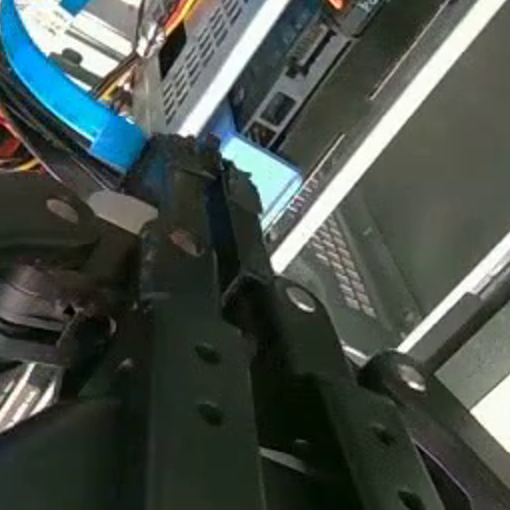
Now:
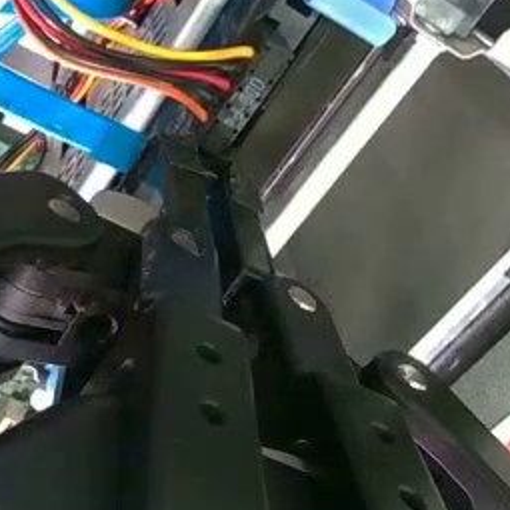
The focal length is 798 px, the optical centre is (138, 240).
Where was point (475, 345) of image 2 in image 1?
out of view
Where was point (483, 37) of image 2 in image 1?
out of view
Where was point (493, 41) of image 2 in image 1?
out of view
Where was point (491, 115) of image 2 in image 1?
out of view
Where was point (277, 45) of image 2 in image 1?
out of view
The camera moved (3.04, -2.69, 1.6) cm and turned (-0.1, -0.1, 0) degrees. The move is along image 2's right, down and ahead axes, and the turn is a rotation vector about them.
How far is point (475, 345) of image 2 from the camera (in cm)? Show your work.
Match in image 1: out of view, so can't triangulate
Depth: about 16.9 cm
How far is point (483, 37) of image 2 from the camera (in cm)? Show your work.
Match in image 1: out of view, so can't triangulate
Depth: about 14.8 cm
